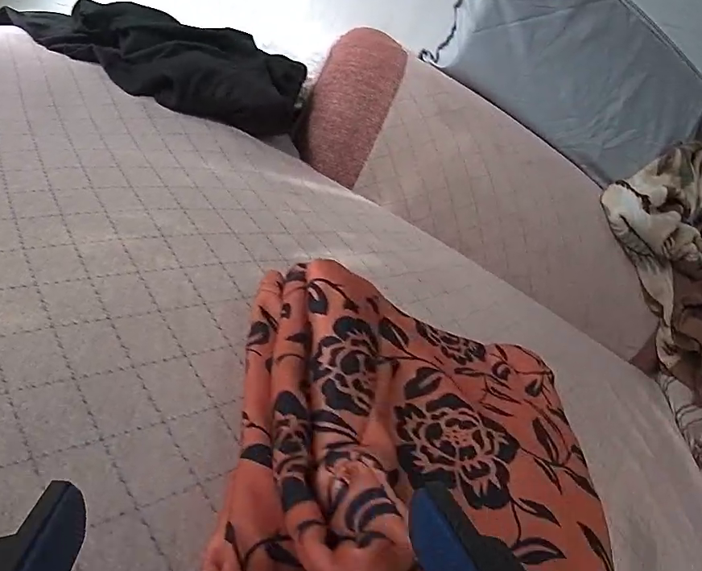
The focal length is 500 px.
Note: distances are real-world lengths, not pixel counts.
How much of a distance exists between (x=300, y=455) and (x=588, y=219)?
0.715m

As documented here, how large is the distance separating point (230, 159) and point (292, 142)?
0.207 meters

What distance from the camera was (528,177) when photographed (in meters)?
0.705

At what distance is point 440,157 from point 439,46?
0.261 m

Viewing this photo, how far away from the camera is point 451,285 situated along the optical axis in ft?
1.782

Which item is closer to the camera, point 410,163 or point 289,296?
point 289,296

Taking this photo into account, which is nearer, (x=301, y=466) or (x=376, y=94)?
(x=301, y=466)

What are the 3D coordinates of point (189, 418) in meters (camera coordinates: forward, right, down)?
(0.208, -0.072, 0.060)

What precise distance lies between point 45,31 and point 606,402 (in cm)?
86.7

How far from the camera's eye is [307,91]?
0.672 meters

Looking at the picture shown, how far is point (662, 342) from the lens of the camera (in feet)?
2.586

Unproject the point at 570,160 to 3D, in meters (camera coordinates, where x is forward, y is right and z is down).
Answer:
(0.806, 0.399, -0.229)

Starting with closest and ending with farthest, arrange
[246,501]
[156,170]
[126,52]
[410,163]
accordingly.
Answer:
[246,501]
[156,170]
[126,52]
[410,163]

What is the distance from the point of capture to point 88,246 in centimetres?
26.3

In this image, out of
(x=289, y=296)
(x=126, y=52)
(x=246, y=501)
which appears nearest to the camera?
(x=246, y=501)

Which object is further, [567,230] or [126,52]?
[567,230]

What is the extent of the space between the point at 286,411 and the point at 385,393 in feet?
0.177

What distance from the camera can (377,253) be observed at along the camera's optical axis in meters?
0.497

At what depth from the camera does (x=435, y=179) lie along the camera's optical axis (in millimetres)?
677

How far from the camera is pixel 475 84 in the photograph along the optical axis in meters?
0.756

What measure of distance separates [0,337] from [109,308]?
0.212 feet

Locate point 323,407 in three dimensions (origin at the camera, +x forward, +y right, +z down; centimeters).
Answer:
(20.1, -1.1, 5.0)

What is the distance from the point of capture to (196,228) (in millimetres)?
346
